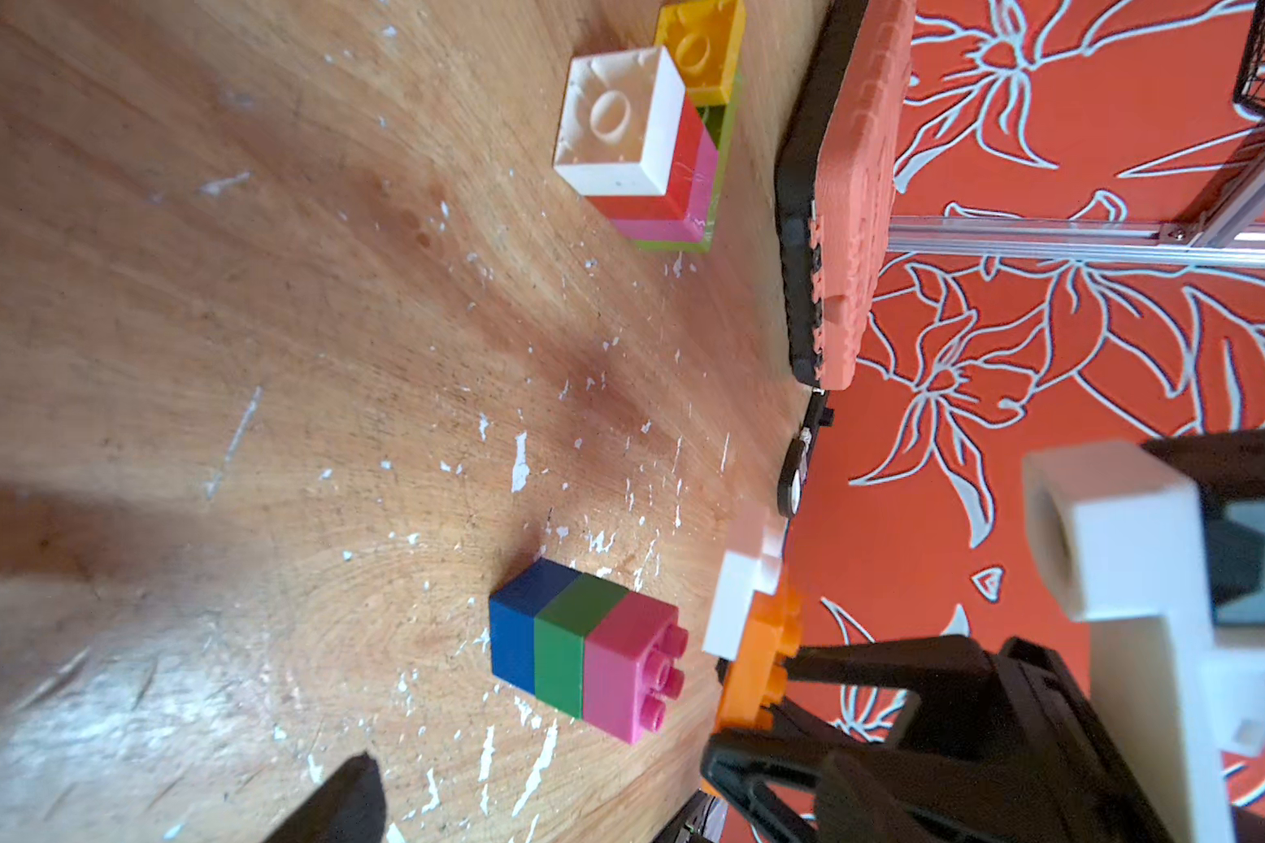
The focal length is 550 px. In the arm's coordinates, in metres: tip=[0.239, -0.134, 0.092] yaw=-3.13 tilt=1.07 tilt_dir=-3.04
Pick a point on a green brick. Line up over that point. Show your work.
Green brick: pixel (563, 624)
Spot straight below the gripper: (314, 636)
Gap right in the picture ≈ 0.062 m
Gap up in the picture ≈ -0.026 m, after correcting for the viewing angle (in raw pixels, the point is above the landing spot)
Picture right, in the arm's axes = (cos(yaw), sin(yaw)) = (cos(-3.13), sin(-3.13)) = (-1.000, -0.012)
Picture up, in the arm's axes = (-sin(yaw), cos(yaw)) = (0.012, -1.000)
Move = gap right · picture right + gap up · picture up = 0.062 · (-1.000, -0.012) + (-0.026) · (0.012, -1.000) = (-0.062, 0.025) m
New position = tip + move = (0.239, -0.134) + (-0.062, 0.025) = (0.177, -0.109) m
Length of the move = √((-0.062)² + 0.025²) = 0.067 m
Lined up already (within 0.02 m)? 0.067 ≥ 0.02, so no
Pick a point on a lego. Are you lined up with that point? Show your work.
Lego: pixel (623, 106)
Spot straight below the gripper: (314, 636)
Gap right in the picture ≈ 0.107 m
Gap up in the picture ≈ 0.115 m
Picture right, in the arm's axes = (cos(yaw), sin(yaw)) = (cos(-3.13), sin(-3.13)) = (-1.000, -0.012)
Picture up, in the arm's axes = (-sin(yaw), cos(yaw)) = (0.012, -1.000)
Move = gap right · picture right + gap up · picture up = 0.107 · (-1.000, -0.012) + 0.115 · (0.012, -1.000) = (-0.106, -0.116) m
New position = tip + move = (0.239, -0.134) + (-0.106, -0.116) = (0.133, -0.250) m
Length of the move = √((-0.106)² + (-0.116)²) = 0.157 m
Lined up (within 0.02 m)? 0.157 ≥ 0.02, so no
